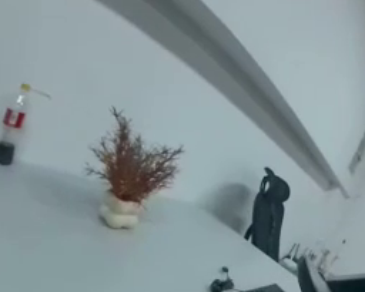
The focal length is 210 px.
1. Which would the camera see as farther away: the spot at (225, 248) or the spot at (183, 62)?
The spot at (183, 62)
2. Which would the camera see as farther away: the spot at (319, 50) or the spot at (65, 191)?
The spot at (319, 50)
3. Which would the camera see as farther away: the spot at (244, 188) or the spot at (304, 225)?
The spot at (304, 225)
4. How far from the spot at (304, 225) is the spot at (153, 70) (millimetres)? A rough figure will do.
Approximately 2249 millimeters
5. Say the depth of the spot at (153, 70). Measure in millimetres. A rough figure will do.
Approximately 891 millimeters
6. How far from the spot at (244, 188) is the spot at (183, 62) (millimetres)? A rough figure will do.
Approximately 834 millimeters
